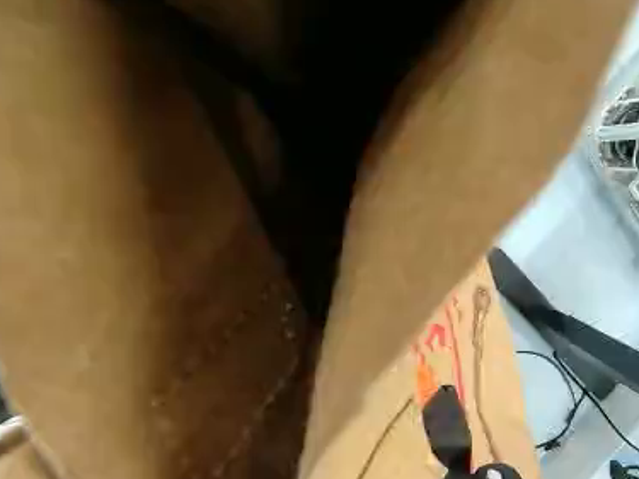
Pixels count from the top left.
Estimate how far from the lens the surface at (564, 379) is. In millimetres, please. 910 millimetres
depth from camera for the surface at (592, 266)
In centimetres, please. 84.5 centimetres
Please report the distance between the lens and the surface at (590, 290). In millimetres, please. 857 millimetres
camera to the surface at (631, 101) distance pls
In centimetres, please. 68.9 centimetres
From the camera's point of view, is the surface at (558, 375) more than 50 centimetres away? yes
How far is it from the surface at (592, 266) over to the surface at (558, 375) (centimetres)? 29.0 centimetres
